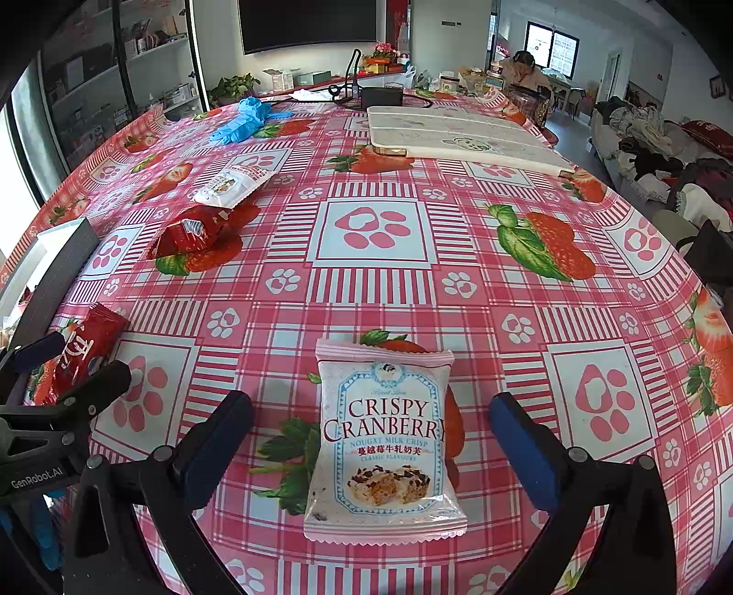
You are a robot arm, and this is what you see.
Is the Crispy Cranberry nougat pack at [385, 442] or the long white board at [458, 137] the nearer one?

Crispy Cranberry nougat pack

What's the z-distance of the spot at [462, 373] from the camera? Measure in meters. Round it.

0.12

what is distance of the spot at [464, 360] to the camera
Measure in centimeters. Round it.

12

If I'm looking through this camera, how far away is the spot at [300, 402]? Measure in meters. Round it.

0.11

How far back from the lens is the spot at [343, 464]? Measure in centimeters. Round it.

8

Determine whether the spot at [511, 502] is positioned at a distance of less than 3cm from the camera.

No

